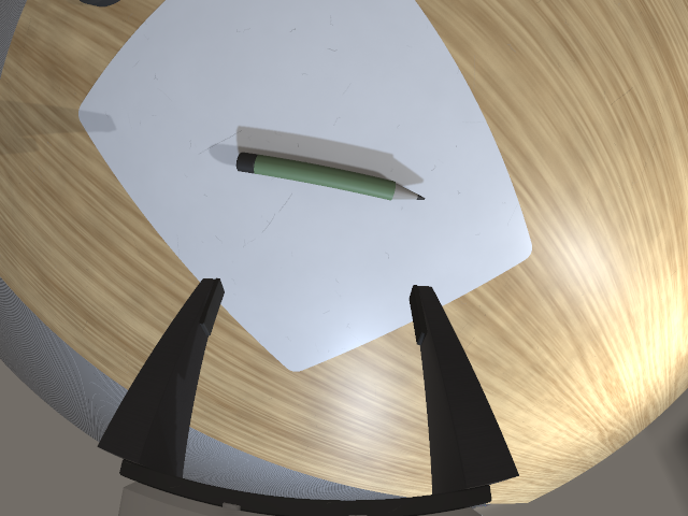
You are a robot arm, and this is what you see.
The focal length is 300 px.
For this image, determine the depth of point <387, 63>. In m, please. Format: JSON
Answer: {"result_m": 0.179}
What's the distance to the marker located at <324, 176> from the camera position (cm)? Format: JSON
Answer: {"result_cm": 20.6}
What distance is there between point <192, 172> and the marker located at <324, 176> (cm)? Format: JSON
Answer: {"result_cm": 11.1}
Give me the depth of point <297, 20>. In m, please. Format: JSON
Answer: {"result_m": 0.164}
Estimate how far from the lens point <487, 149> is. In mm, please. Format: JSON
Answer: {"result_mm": 206}
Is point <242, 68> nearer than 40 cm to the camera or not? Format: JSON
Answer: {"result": true}
